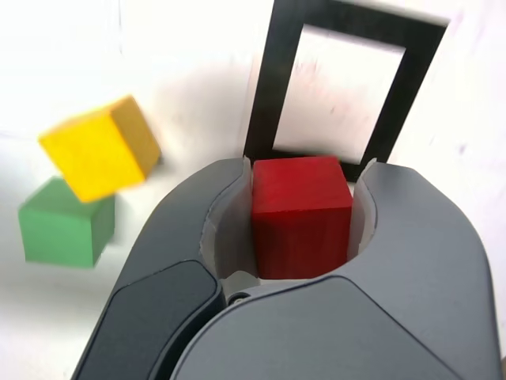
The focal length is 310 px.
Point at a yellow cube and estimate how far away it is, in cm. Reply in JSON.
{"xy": [104, 150], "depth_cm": 15.4}
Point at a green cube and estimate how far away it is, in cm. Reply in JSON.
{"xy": [66, 231], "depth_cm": 17.8}
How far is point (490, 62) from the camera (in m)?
0.180
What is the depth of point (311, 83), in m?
0.181
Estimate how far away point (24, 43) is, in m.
0.164
